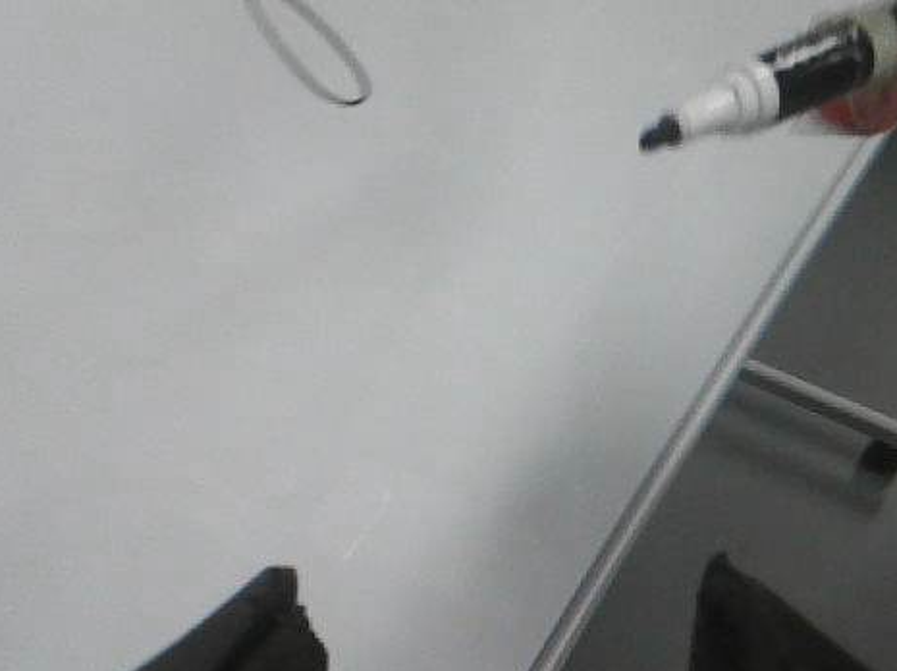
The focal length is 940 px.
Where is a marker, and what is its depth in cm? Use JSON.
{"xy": [863, 47], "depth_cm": 20.3}
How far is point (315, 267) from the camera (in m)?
0.351
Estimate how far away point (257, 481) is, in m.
0.344
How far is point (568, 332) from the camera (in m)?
0.445
